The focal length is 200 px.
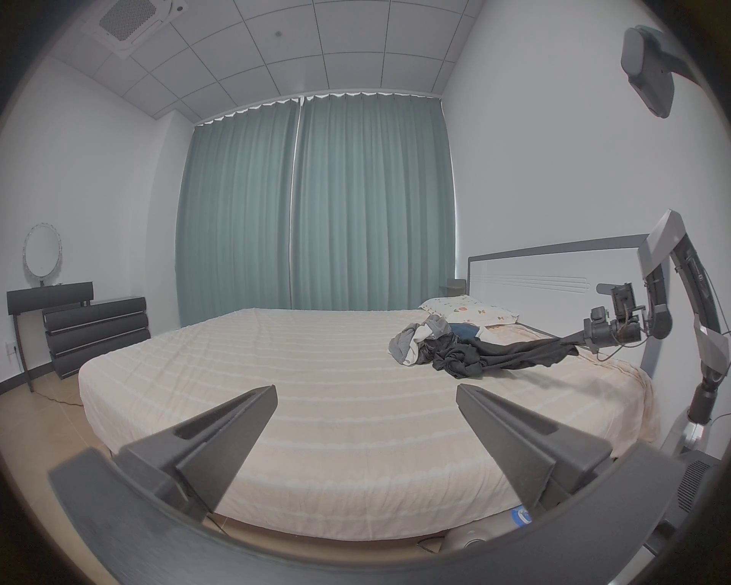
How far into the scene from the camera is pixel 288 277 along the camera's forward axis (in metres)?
1.942

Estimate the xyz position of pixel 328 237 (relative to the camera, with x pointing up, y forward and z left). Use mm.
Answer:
(543, 1912, 352)

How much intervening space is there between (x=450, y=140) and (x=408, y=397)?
8.129ft

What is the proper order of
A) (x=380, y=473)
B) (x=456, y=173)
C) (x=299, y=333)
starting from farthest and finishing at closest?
(x=456, y=173), (x=299, y=333), (x=380, y=473)

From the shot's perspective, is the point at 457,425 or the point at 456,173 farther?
the point at 456,173

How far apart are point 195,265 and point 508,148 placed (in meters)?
3.162

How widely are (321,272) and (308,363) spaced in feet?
4.562

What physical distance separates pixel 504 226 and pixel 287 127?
2.405 m

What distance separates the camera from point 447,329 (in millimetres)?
739

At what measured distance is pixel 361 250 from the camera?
1926mm

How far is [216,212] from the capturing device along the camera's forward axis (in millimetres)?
1859

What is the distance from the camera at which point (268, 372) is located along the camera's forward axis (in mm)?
572

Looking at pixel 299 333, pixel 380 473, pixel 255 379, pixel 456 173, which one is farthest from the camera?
pixel 456 173

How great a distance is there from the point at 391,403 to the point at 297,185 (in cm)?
211.4

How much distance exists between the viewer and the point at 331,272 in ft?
6.389

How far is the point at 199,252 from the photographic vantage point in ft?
6.241

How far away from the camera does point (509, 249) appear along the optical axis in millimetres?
1066

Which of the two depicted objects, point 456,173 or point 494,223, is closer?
point 494,223

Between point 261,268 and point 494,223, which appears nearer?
point 494,223

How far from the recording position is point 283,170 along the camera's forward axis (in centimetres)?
182.6

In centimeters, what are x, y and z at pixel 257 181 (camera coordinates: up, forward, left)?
(122.1, 183.3, 116.8)

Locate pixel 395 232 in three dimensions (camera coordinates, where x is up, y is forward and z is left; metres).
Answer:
(0.600, 1.911, -0.317)

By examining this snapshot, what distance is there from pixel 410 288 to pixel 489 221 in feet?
3.177
